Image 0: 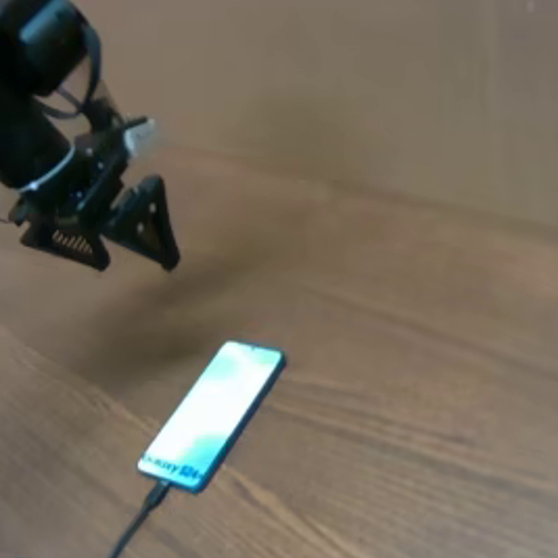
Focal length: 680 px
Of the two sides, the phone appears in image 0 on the left.
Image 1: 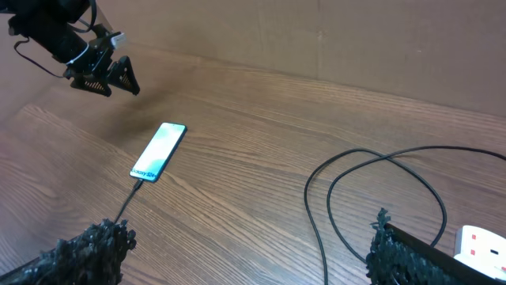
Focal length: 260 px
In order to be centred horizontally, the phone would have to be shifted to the right.
